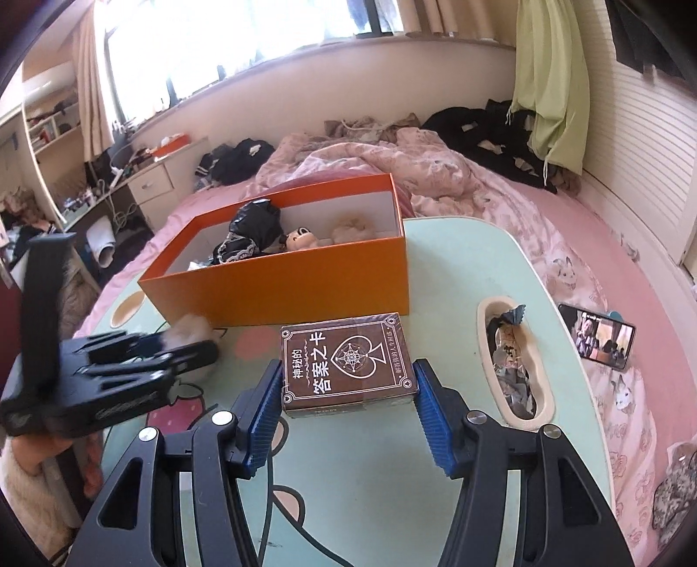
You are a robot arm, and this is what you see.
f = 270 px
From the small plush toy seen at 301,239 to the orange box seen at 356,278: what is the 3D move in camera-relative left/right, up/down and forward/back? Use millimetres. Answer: 49 millimeters right; 41 millimeters down; 71 millimeters back
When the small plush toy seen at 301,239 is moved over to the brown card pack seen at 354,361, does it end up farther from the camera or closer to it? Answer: Closer
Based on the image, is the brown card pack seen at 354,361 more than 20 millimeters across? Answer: Yep
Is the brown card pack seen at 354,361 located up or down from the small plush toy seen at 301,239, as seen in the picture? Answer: Down
